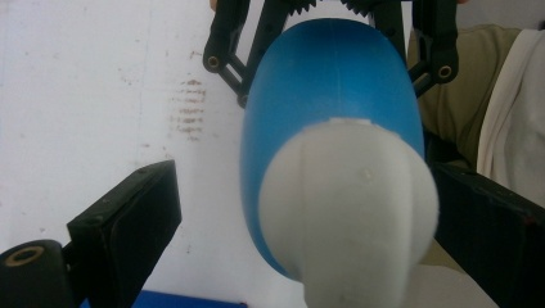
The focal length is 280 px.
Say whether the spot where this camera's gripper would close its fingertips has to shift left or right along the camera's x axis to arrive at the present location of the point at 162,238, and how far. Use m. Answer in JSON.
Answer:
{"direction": "left", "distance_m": 0.049}

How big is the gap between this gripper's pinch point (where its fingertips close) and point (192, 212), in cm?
25.6

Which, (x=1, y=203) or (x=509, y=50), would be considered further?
(x=509, y=50)

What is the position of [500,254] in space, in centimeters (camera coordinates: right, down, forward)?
(6.3, 2.8, 7.7)

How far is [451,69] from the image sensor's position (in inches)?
3.81

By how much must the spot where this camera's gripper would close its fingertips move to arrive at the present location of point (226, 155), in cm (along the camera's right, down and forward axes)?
(-6.4, -0.6, 21.8)

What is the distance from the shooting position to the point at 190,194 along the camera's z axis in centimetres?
33.6

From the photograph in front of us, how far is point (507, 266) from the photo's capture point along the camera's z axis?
7.5 centimetres

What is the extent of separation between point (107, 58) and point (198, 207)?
212 mm

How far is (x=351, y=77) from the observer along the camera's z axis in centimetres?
6.2

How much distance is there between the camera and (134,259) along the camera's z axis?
0.081 metres

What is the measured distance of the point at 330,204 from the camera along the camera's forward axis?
1.86 inches

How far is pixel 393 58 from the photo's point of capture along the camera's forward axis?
0.072 metres

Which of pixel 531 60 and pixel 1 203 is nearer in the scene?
pixel 1 203

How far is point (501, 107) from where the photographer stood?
39.8 cm

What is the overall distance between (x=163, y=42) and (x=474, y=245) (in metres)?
0.351

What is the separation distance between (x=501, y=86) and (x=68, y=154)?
0.594 m

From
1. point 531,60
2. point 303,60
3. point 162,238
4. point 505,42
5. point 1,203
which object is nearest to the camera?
point 303,60

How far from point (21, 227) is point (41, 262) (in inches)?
15.74

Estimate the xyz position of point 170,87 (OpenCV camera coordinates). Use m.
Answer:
(-0.123, -0.080, 0.333)

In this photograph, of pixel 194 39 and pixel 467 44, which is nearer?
pixel 194 39

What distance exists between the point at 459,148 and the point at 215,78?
422 millimetres

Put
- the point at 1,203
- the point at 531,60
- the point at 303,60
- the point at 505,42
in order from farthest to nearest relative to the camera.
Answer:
the point at 505,42 > the point at 531,60 > the point at 1,203 > the point at 303,60

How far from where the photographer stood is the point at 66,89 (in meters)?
0.341

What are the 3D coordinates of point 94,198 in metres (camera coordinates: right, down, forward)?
(-0.222, 0.055, 0.345)

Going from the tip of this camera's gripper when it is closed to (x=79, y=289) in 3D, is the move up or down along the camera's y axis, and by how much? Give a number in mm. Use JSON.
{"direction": "down", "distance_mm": 26}

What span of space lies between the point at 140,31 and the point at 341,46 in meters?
0.340
